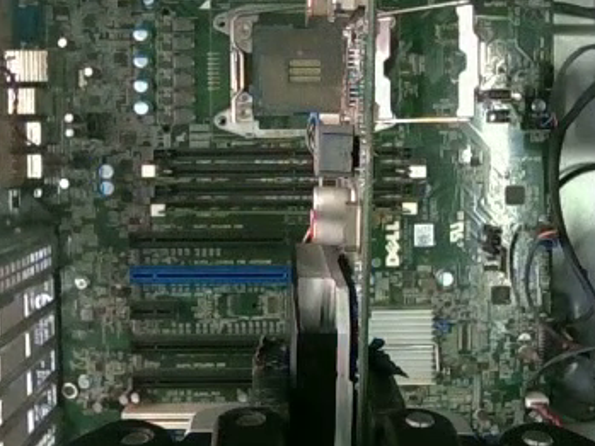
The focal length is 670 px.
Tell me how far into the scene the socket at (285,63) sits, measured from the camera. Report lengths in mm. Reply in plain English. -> It's 375mm away.
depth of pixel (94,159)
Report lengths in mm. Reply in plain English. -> Roughly 382mm.
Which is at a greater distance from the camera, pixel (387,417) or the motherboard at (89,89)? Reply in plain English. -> The motherboard at (89,89) is farther.
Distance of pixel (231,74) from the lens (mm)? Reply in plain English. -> Looks like 374mm.
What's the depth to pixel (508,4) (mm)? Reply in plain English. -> It's about 373mm away.
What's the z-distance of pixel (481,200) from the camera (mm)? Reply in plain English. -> It's roughly 388mm from the lens.
